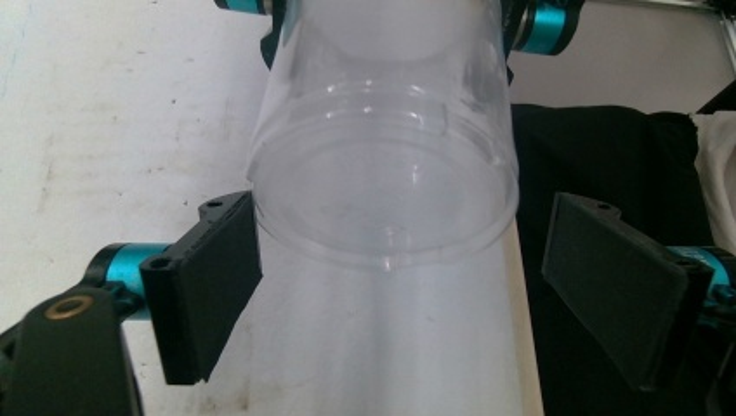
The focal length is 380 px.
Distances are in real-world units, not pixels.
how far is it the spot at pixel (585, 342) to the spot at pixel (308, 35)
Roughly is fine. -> 0.34 m
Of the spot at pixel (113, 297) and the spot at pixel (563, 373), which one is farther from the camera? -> the spot at pixel (563, 373)
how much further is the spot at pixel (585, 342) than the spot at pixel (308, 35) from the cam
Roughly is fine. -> 0.22 m
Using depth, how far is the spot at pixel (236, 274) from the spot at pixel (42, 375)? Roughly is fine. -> 0.04 m
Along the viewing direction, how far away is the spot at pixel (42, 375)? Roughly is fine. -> 0.05 m
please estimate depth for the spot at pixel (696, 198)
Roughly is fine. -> 0.36 m
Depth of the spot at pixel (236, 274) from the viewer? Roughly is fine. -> 0.09 m
